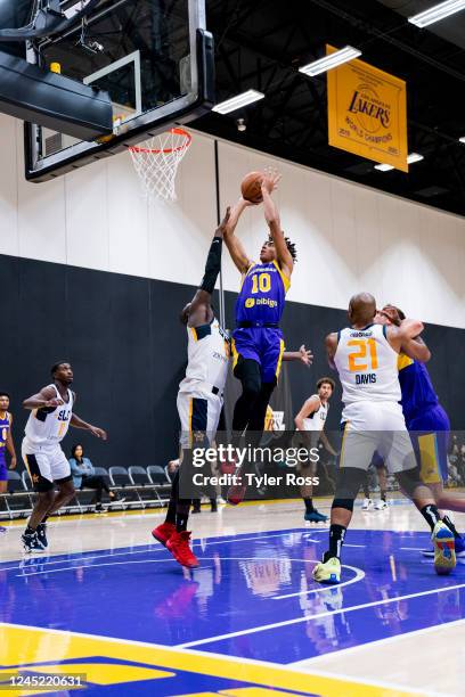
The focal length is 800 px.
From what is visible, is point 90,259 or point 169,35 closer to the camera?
point 169,35

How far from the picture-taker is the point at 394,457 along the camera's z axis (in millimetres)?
6258

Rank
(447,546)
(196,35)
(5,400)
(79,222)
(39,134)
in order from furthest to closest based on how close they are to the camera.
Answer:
1. (79,222)
2. (5,400)
3. (39,134)
4. (196,35)
5. (447,546)

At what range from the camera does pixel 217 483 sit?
12836 millimetres

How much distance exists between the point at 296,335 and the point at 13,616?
668 inches

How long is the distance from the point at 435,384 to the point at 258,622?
21741mm

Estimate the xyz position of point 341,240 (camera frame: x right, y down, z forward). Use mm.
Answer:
(3113, -3081, 22969)

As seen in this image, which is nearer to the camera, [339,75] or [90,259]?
[339,75]

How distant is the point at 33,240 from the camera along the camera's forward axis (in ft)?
54.2

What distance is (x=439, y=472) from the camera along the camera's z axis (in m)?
6.81

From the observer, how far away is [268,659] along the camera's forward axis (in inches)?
144

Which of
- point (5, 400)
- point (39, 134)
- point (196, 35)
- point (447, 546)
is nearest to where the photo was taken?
point (447, 546)

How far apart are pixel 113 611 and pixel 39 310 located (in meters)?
12.1

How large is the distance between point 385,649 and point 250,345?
312 centimetres

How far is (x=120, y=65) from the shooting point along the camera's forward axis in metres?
8.24

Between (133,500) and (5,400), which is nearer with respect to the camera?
(5,400)

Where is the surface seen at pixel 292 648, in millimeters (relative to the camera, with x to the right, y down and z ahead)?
(289, 1453, 3885)

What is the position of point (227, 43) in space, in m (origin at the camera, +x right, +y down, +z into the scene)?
(-0.11, -6.72, 17.70)

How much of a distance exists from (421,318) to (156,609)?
2146 centimetres

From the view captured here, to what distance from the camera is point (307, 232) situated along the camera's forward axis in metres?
21.9

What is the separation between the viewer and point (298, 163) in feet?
72.6

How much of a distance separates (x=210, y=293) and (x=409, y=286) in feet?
63.2

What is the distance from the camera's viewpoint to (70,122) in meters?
7.68
